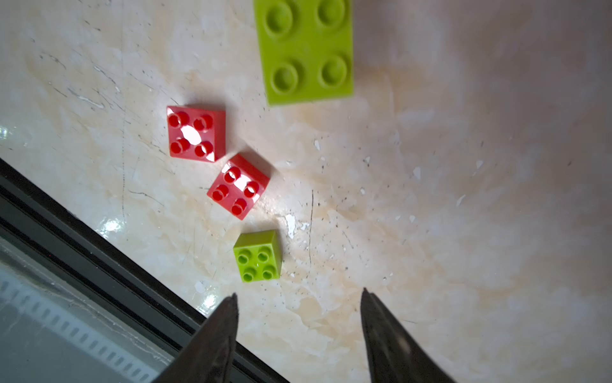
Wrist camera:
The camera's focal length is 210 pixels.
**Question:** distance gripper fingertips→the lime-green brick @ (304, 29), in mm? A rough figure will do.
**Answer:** 108

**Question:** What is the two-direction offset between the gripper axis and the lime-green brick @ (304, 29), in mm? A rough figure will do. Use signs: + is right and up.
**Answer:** 2, 101

